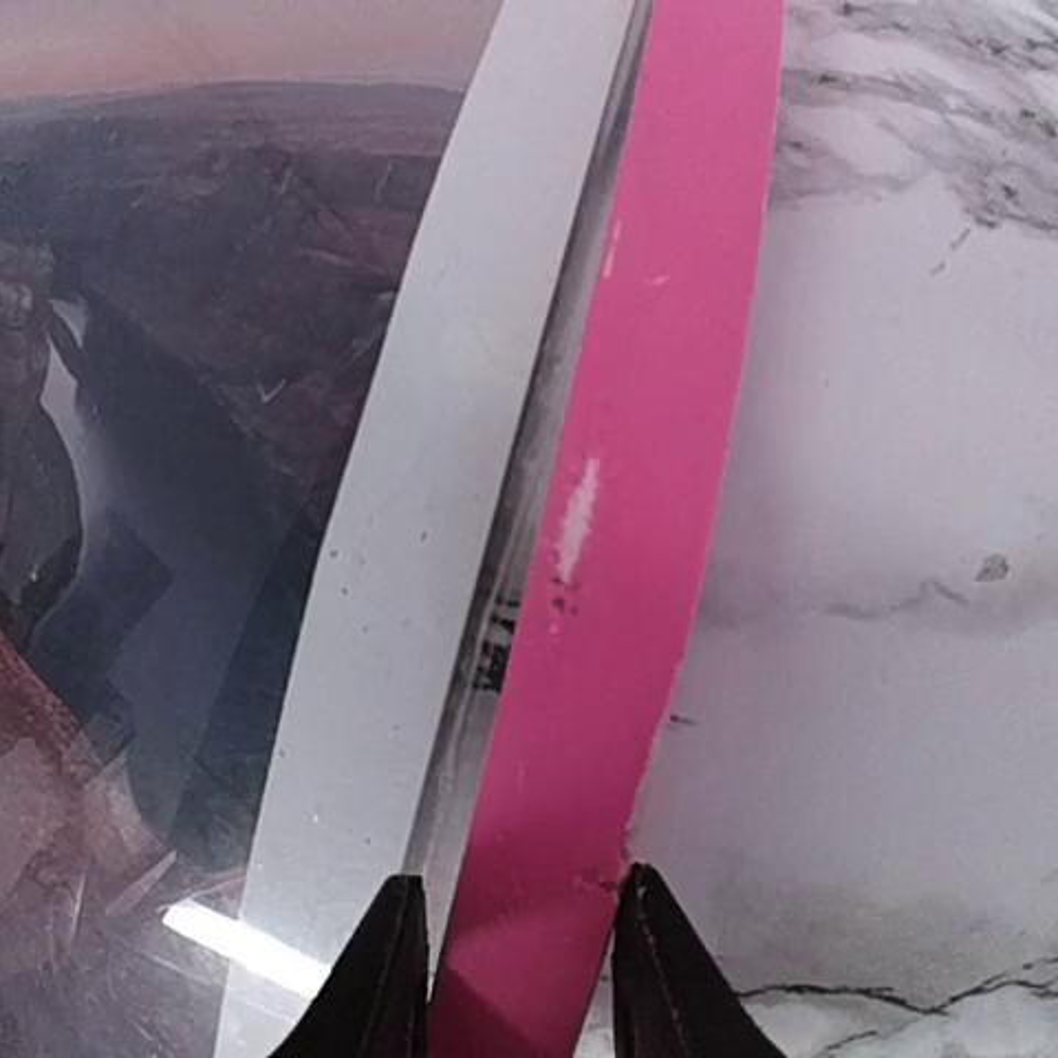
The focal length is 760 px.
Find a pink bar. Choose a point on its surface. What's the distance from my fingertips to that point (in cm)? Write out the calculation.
Where the fingertips would meet: at (518, 908), depth ≈ 9.4 cm
Pink bar: at (629, 523), depth ≈ 8.7 cm
Forward = object depth − fingertip depth = 8.7 − 9.4 = -0.7 cm
Right of the fingertips ≈ 1.3 cm
Down from the fingertips ≈ -5.2 cm
Total distance = √(forward² + right² + down²) = √((-0.7)² + 1.3² + (-5.2)²) = 5.4 cm
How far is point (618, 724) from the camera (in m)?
0.084
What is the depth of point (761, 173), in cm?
9.1
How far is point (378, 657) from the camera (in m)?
0.115
